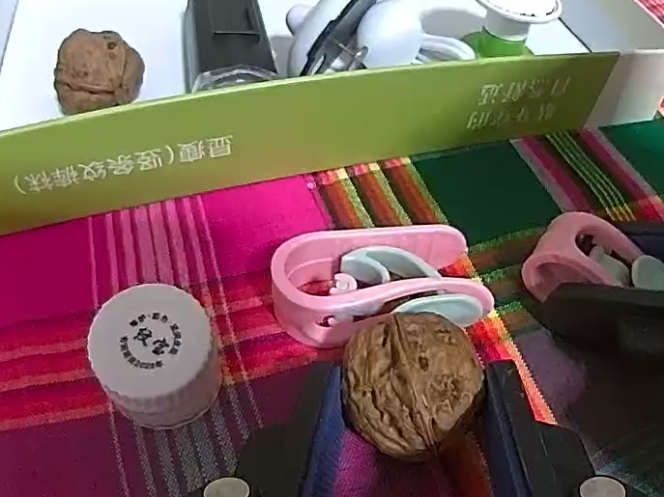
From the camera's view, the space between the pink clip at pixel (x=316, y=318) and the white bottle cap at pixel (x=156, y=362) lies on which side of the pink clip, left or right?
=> Left.
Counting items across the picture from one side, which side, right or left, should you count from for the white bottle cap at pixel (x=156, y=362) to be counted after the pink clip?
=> Right.
